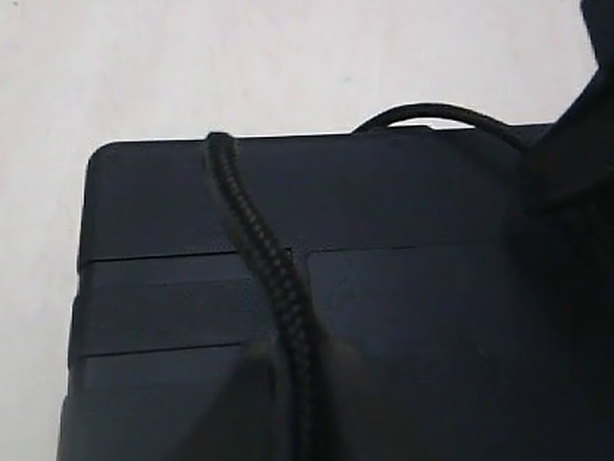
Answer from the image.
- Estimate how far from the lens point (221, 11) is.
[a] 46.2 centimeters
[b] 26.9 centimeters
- a
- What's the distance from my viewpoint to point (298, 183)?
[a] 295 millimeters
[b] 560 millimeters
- a
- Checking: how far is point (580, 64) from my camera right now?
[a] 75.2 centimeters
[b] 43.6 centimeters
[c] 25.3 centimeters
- b
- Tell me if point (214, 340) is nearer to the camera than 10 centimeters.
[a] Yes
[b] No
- b
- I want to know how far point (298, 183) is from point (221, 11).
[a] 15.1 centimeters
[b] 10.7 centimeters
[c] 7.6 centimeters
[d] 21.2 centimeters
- d
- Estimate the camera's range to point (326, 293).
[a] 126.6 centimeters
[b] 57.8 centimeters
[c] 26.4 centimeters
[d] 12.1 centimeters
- c
